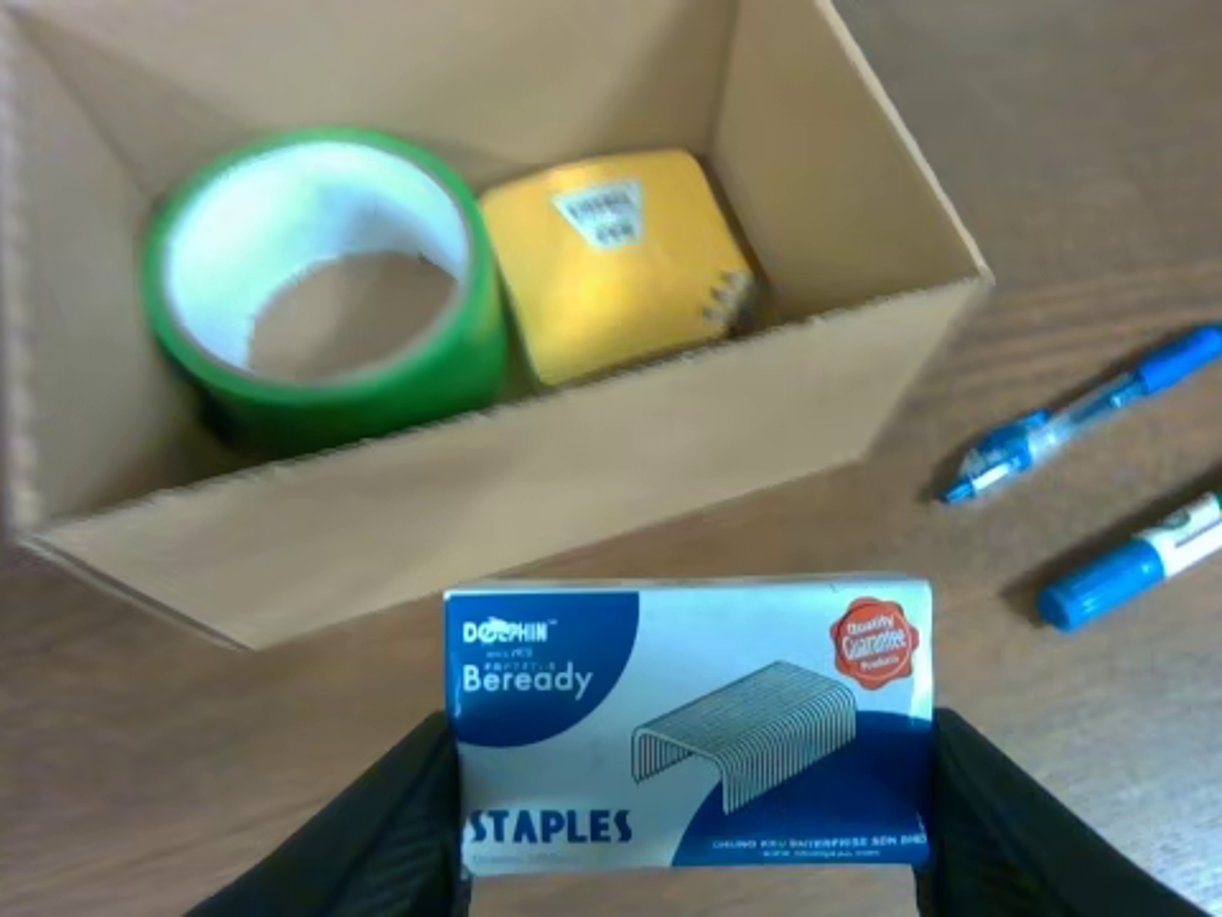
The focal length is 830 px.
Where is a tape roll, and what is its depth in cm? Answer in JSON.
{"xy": [314, 199], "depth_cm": 25.0}
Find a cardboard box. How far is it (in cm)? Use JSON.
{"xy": [133, 85], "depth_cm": 20.9}
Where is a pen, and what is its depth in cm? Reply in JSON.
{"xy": [1017, 447], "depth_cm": 26.9}
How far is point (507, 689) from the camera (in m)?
0.09
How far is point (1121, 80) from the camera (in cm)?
36.2
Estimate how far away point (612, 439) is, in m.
0.18
